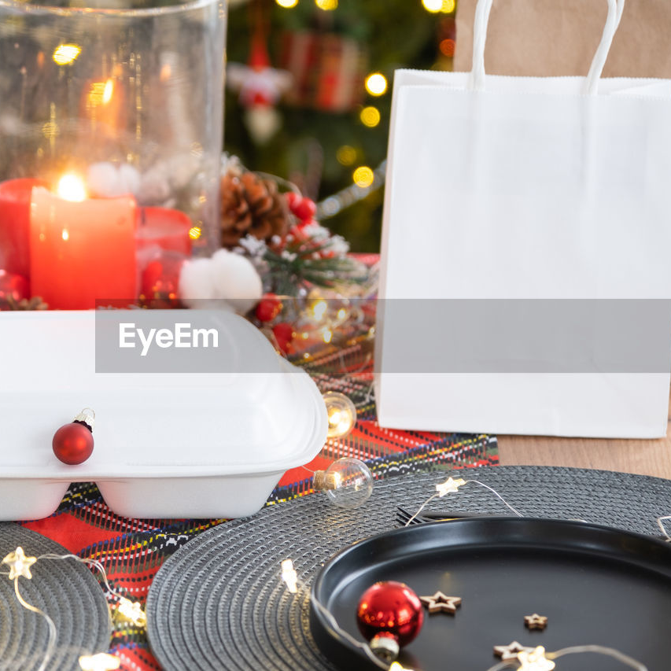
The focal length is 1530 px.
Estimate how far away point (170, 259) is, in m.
0.94
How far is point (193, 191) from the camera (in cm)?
95.5
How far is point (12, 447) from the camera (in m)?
0.73
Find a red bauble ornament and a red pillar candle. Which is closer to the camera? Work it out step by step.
Red bauble ornament: pixel (389, 617), depth ~ 63.0 cm
Red pillar candle: pixel (81, 248), depth ~ 90.1 cm
Depths: 63.0 < 90.1
Closer to the camera: red bauble ornament
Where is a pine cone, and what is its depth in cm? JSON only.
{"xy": [252, 208], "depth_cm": 100.8}
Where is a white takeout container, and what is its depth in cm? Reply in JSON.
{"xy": [35, 383], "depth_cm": 75.0}
